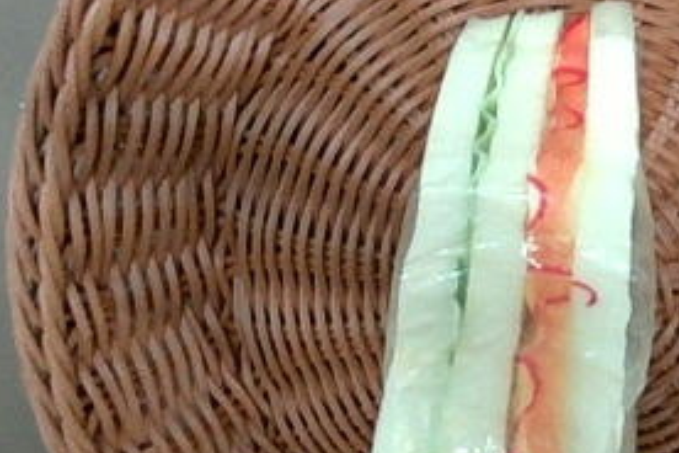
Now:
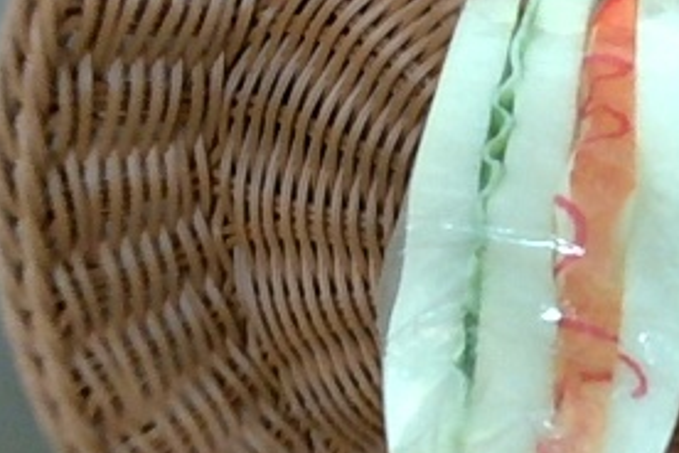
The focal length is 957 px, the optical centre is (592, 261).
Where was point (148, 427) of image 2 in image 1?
[145, 445]
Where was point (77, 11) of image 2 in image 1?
[109, 48]
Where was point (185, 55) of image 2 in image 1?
[202, 94]
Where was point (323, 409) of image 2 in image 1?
[311, 435]
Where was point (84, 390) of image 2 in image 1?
[87, 406]
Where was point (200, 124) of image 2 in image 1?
[210, 159]
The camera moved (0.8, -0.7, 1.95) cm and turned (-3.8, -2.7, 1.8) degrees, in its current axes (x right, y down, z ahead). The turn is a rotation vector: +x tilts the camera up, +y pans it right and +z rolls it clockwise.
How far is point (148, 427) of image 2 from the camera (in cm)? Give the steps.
Match in image 1: (145, 445)
Lens distortion: small
Without the rotation = (145, 445) rotated by (3.8, 2.7, -1.8) degrees = (208, 390)
Parallax in x = 208 - 148 = 60 px
Pixels from centre = 208 - 592 = -384 px
Depth = (focal length * move right - pixels from centre * move ahead) / parallax = (957 * 0.8 - (-384) * 1.95) / 60 = (765.6 - (-748.8)) / 60 = 1514.4 / 60 = 25.2 cm
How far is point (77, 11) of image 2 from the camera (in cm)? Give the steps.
Match in image 1: (109, 48)
Lens distortion: small
Without the rotation = (109, 48) rotated by (3.8, 2.7, -1.8) degrees = (150, 1)
Parallax in x = 150 - 77 = 73 px
Pixels from centre = 150 - 592 = -442 px
Depth = (focal length * move right - pixels from centre * move ahead) / parallax = (957 * 0.8 - (-442) * 1.95) / 73 = (765.6 - (-861.9)) / 73 = 1627.5 / 73 = 22.3 cm
